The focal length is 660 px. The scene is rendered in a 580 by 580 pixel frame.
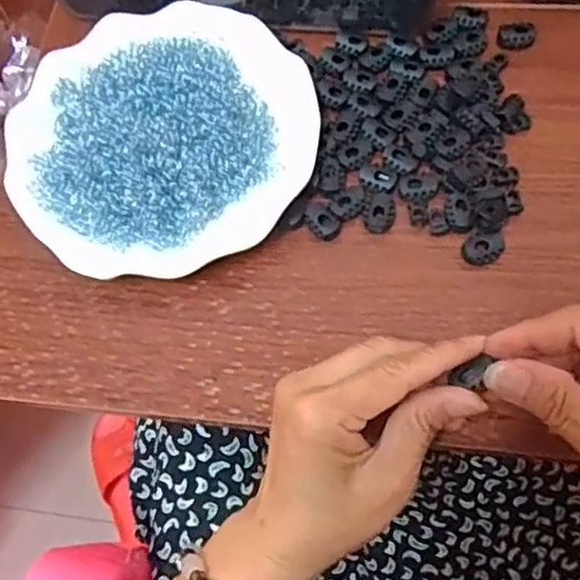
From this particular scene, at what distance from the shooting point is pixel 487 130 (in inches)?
15.37

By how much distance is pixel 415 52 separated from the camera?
417 millimetres

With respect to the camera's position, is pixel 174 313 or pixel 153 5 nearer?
pixel 174 313

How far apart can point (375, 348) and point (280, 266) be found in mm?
100

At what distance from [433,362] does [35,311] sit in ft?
0.749

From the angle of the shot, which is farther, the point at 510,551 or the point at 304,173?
the point at 510,551

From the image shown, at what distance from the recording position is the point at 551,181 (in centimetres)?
39.1

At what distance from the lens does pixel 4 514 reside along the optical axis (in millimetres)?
841

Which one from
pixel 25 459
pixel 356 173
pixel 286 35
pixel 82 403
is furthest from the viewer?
pixel 25 459

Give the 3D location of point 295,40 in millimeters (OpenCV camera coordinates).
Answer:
(3, -162, 429)

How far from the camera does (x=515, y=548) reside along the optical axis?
0.491 meters

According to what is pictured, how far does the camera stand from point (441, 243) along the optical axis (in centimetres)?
37.7

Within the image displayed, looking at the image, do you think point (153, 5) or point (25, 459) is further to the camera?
point (25, 459)

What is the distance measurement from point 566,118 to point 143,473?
0.360 meters

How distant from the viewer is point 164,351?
0.368m

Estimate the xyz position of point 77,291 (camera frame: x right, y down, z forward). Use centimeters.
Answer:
(-12.3, 0.1, 37.8)

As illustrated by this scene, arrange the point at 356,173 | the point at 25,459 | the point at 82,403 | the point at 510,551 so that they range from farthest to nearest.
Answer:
1. the point at 25,459
2. the point at 510,551
3. the point at 356,173
4. the point at 82,403

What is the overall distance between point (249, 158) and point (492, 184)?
0.457 ft

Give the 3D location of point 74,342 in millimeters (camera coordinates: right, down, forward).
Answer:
(-122, 30, 371)

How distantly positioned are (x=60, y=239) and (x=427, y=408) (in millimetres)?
218

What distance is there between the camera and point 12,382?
0.365 m

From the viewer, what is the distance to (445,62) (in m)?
0.412

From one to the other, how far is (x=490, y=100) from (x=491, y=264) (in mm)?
102
